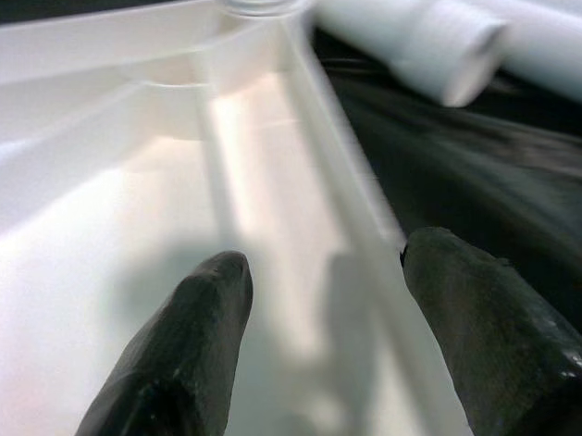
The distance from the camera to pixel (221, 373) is 7 centimeters.
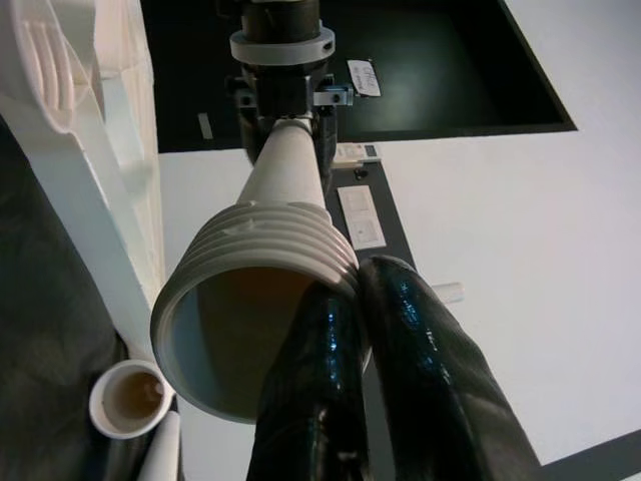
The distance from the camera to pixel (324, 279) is 8 centimeters.
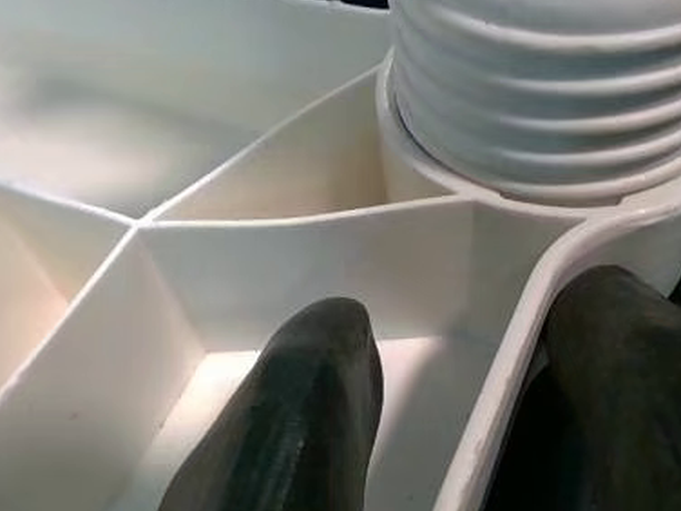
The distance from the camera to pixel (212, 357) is 14 centimeters.
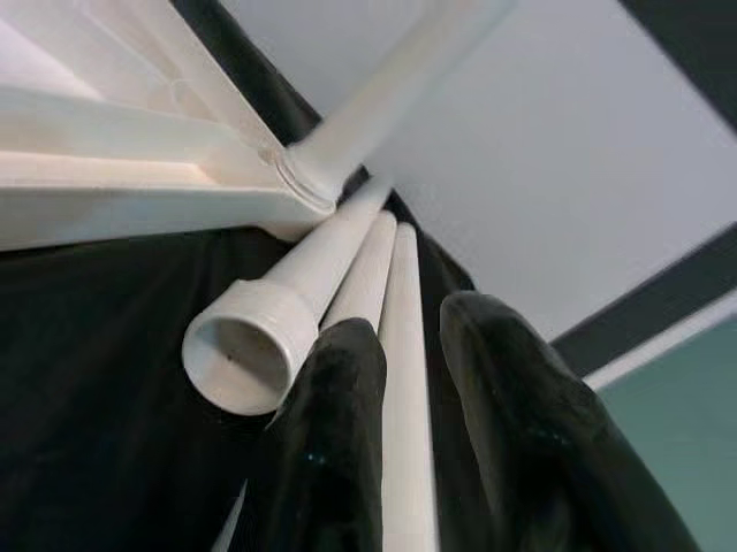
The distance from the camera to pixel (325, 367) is 7 centimeters.
